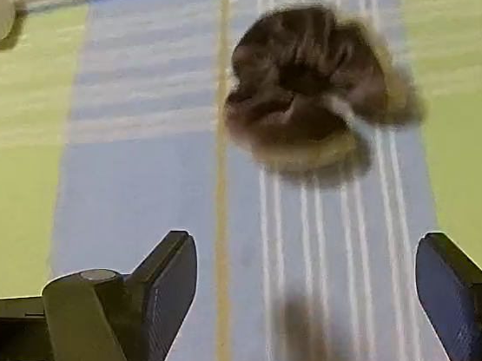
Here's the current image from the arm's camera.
A grasp on the soft scrunchie requires a jaw opening of about 6.0 centimeters.
